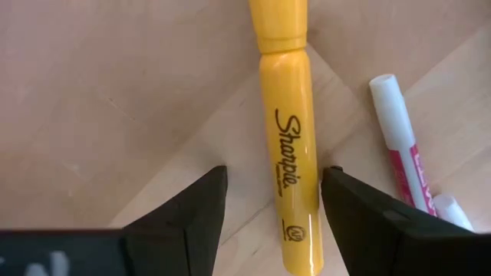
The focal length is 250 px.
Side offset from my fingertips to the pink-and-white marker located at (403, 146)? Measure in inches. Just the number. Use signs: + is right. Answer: 1.9
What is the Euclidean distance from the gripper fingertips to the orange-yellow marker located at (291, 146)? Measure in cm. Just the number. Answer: 3.0
